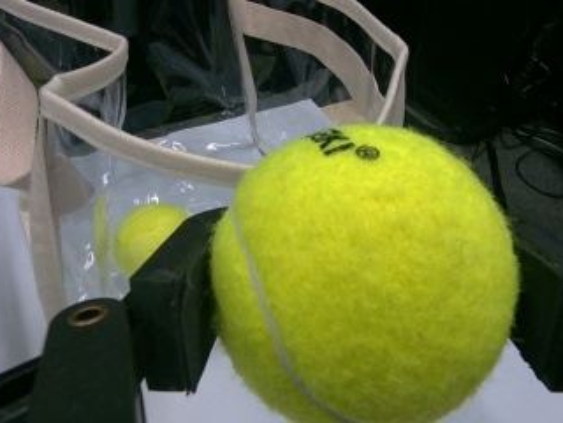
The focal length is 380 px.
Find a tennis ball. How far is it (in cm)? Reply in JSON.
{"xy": [363, 274], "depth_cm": 6.1}
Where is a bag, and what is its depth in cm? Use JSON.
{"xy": [62, 106], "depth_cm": 13.3}
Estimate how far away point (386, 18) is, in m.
1.276
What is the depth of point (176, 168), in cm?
12.7
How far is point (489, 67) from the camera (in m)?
1.431
